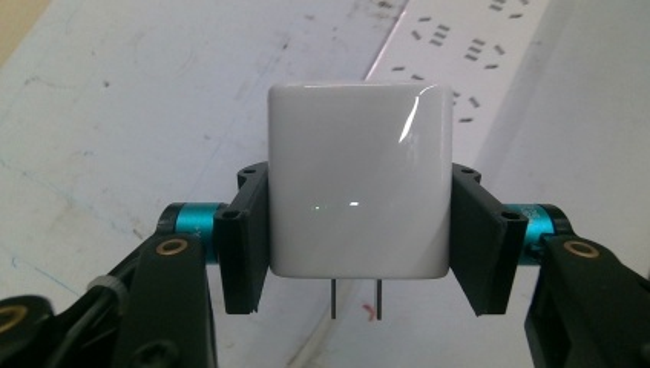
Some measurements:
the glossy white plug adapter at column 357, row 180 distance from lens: 88 mm.
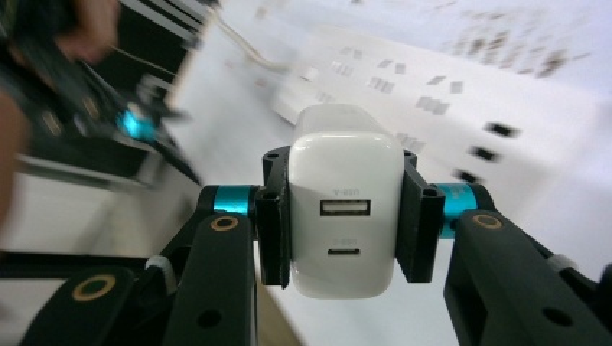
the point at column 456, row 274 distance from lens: 76 mm.
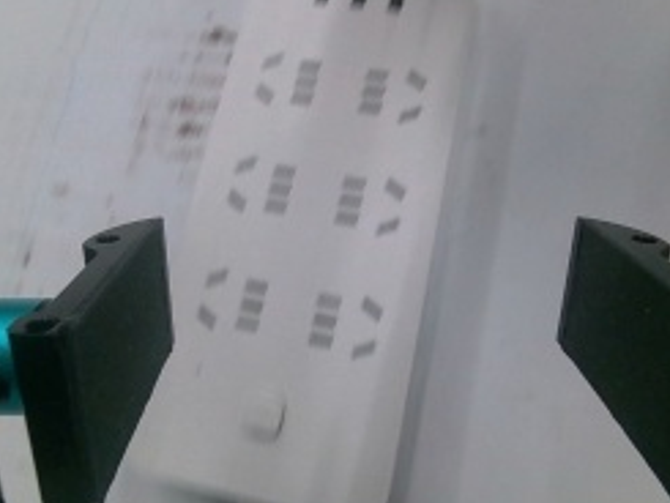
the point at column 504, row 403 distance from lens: 208 mm.
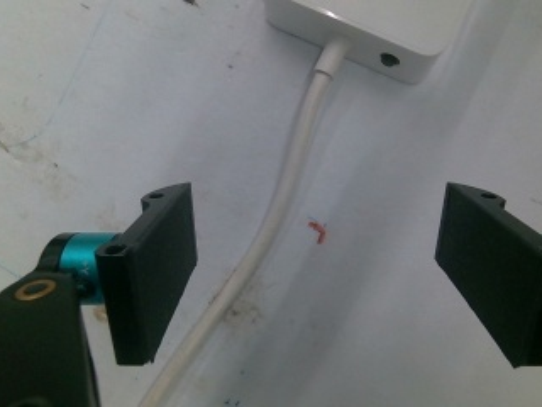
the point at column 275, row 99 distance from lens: 179 mm.
